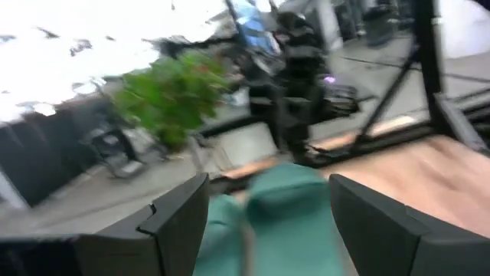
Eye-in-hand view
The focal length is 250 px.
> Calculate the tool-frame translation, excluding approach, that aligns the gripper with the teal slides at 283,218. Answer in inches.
right 1.3 in / down 5.4 in
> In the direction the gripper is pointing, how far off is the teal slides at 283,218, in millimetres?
154 mm
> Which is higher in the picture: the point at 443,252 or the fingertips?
the fingertips
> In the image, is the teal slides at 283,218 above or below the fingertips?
below
